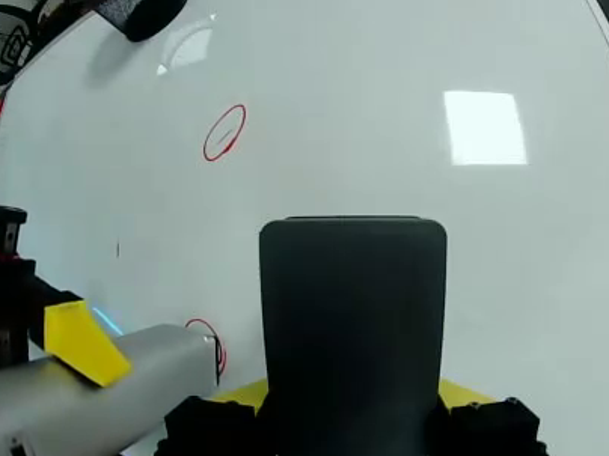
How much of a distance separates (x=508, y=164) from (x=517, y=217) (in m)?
0.04

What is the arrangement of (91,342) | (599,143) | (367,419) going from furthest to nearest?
(599,143)
(91,342)
(367,419)

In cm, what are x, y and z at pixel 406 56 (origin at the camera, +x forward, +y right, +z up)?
(19.1, 6.6, 12.3)

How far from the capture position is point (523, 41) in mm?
170

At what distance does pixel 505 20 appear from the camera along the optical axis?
17.5 cm

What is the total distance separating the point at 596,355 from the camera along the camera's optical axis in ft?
0.46

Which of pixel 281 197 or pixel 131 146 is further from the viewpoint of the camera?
pixel 131 146

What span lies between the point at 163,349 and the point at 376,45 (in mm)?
235

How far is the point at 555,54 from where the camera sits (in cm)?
16.3

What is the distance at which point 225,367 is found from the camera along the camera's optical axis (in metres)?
0.20

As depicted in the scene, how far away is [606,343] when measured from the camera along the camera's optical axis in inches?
5.41

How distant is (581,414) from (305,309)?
0.24 meters

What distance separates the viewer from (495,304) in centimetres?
16.4

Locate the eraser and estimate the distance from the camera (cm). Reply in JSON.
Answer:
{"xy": [353, 361], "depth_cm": 7.9}

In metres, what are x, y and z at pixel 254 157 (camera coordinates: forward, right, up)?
(0.210, -0.035, 0.048)

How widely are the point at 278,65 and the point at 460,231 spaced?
17.1 centimetres

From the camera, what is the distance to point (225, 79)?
0.730ft

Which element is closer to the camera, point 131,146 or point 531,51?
point 531,51
